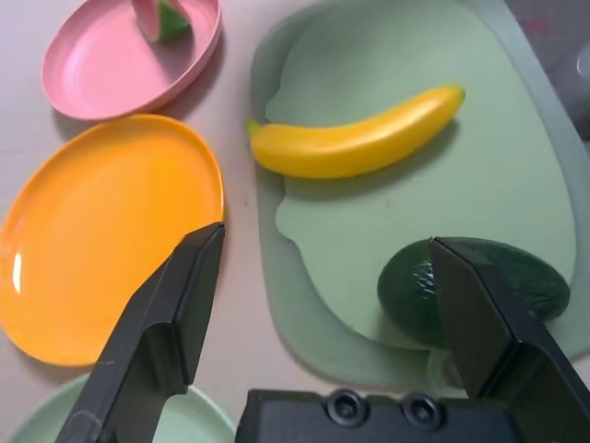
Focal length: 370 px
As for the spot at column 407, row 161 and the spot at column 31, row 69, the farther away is the spot at column 31, row 69.
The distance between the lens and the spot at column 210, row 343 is 23.3 cm.
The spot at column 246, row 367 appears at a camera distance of 22.1 cm.
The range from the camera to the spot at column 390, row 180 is 24.6 cm.
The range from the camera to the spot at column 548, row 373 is 7.2 cm.
